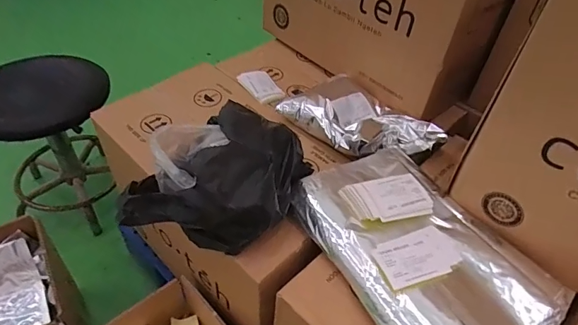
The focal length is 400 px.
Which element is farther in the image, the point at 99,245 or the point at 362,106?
the point at 99,245

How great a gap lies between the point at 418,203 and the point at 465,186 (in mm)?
80

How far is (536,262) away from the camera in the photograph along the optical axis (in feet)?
1.72

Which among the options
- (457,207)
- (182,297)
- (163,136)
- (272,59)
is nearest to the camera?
(163,136)

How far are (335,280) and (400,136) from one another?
0.28m

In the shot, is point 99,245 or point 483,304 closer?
point 483,304

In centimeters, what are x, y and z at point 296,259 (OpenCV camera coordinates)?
(1.0, 13.0, 53.9)

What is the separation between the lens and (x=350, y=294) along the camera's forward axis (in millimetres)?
495

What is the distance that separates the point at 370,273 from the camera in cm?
47.5

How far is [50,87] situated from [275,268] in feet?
2.82

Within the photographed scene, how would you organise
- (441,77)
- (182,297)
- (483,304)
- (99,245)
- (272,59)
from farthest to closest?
(99,245), (272,59), (182,297), (441,77), (483,304)

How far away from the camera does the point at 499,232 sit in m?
0.54

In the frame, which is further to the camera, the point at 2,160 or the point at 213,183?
the point at 2,160

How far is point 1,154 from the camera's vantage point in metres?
1.09

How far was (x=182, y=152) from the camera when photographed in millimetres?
529

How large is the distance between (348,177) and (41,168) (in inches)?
41.88

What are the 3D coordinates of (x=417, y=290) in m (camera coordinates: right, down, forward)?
(0.145, 0.145, 0.455)

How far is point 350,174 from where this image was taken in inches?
23.25

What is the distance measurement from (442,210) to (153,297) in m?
0.50

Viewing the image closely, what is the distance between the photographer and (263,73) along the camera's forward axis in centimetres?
82.7

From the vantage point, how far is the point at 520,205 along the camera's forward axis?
51.7cm

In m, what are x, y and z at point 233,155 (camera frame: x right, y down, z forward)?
(-0.063, -0.008, 0.458)

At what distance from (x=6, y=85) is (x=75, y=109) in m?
0.16
